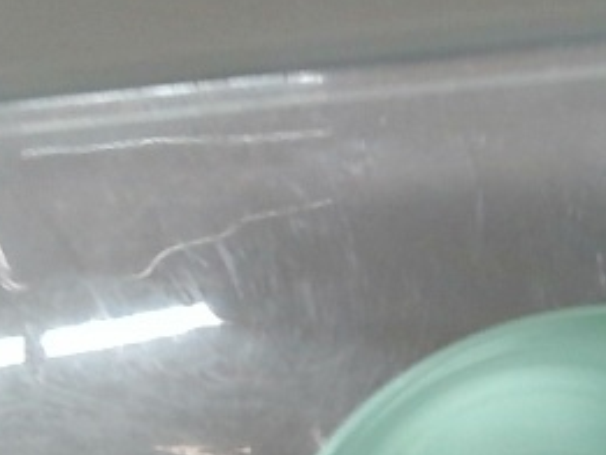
sensor-to-surface at x=10, y=210 distance (millimeters): 196
straight-line distance the surface at x=377, y=73 to the surface at x=212, y=142 (millimeters): 37
the surface at x=235, y=414 z-depth (millimeters): 189
the surface at x=212, y=340 z distance from camera (millimeters): 191
lens-to-surface at x=184, y=42 distance (millimeters): 193
distance from camera to the surface at x=212, y=142 (millimeters): 193
